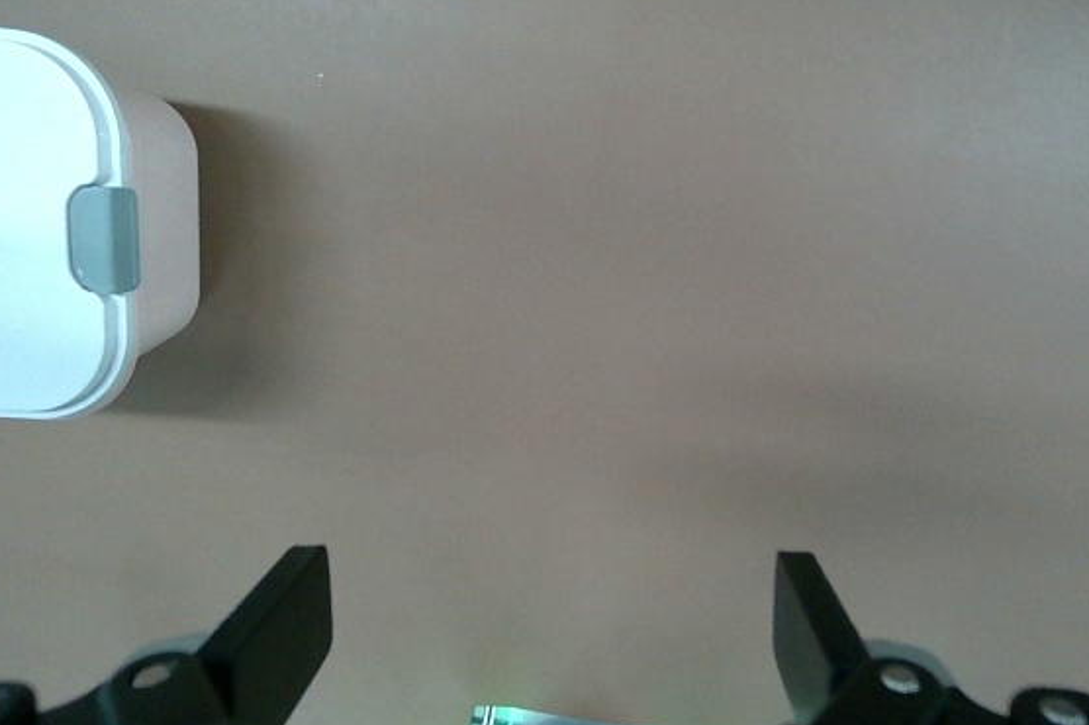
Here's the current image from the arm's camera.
<question>I'd like the real length of the grey clip, please. Report lengths in mm. Leave out the unit.</question>
<answer>68</answer>
<question>I'd like the distance from the camera to the grey clip. Report lengths in mm. Leave out the unit.</question>
<answer>449</answer>
